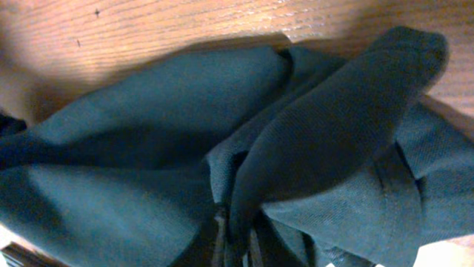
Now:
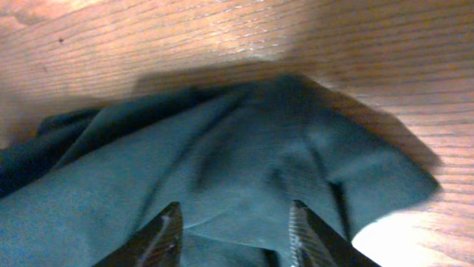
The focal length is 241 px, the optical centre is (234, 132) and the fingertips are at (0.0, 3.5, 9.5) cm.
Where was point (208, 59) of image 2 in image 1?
[259, 36]
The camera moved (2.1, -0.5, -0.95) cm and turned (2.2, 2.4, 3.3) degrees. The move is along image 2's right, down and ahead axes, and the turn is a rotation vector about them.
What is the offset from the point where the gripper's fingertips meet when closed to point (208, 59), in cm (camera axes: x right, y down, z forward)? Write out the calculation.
Same point in image 1: (259, 36)
Lens distortion: small
Corrected for the turn = (259, 36) rotated by (-2.2, -2.4, -3.3) degrees = (243, 46)
Shift in x = 243 - 208 = 35 px
Pixels from centre = 243 - 234 = 9 px
Depth = (focal length · move right - pixels from centre · move ahead) / shift = (241 · 2.1 - 9 · (-0.95)) / 35 = (506.1 - (-8.55)) / 35 = 514.65 / 35 = 14.7 cm
Right of the camera = (x - centre x) · depth / focal length = (208 - 234) · 14.7 / 241 = -1.6 cm
Down from the camera = (y - centre y) · depth / focal length = (59 - 132) · 14.7 / 241 = -4.5 cm
Offset = (right, down, depth) - fingertips = (-1.6, -4.5, 14.7) - (0.0, 3.5, 9.5) = (-1.6, -8.0, 5.2) cm
Would closing now pinch that exact spot? no
